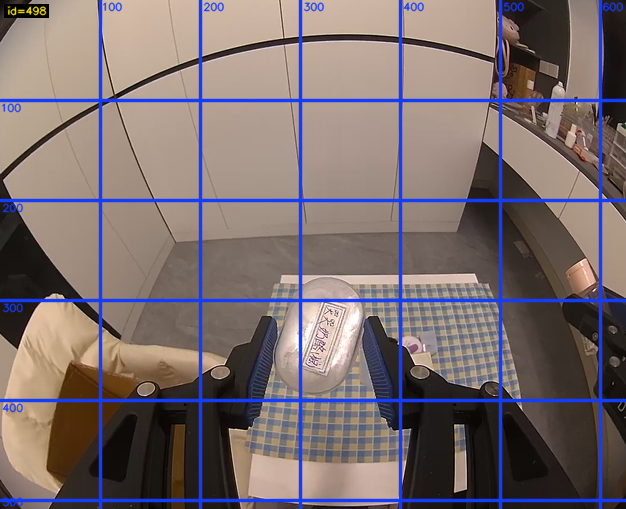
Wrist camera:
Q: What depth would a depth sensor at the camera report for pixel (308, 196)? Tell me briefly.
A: Depth: 50.4 inches.
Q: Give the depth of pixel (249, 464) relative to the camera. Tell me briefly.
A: Around 15.4 inches.
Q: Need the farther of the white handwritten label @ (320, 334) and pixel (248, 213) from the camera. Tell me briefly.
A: Pixel (248, 213) is deeper.
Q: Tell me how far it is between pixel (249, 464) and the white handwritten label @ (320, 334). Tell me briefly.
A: Somewhere around 19.9 inches.
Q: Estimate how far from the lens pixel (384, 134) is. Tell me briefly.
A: About 40.0 inches from the camera.
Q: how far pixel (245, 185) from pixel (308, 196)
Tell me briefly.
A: Roughly 12.8 inches.
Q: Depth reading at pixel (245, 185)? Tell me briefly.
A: Approximately 48.7 inches.
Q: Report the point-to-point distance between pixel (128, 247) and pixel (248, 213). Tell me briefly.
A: 27.3 inches or so.
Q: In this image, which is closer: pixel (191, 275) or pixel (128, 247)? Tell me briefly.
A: Should be pixel (128, 247).
